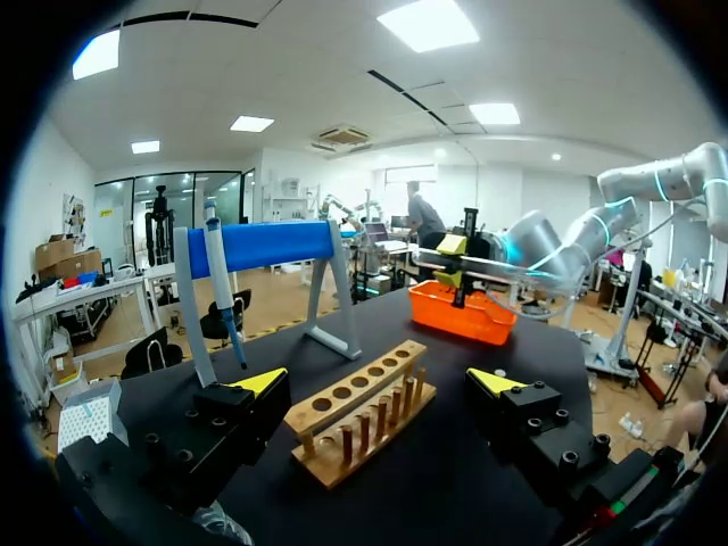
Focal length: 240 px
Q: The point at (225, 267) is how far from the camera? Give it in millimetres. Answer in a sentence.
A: From the lens, the point at (225, 267) is about 266 millimetres away.
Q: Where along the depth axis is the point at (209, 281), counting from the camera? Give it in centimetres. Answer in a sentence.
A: The depth of the point at (209, 281) is 359 centimetres.
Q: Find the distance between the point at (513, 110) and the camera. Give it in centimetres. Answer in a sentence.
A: The estimated depth of the point at (513, 110) from the camera is 204 centimetres.
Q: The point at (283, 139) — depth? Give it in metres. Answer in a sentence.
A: The estimated depth of the point at (283, 139) from the camera is 3.72 metres.
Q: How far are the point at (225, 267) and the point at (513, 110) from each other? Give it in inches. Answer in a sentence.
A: The straight-line distance between the point at (225, 267) and the point at (513, 110) is 132 inches.
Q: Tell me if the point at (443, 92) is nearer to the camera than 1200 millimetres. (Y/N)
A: N
